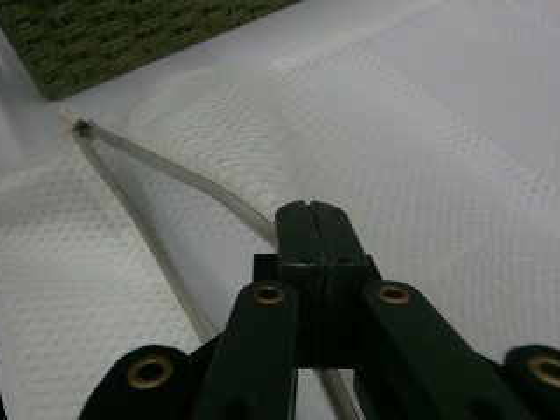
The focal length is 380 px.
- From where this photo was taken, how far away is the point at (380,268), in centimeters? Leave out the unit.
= 20.6
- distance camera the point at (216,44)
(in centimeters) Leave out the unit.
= 32.0
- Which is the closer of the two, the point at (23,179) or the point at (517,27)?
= point at (23,179)
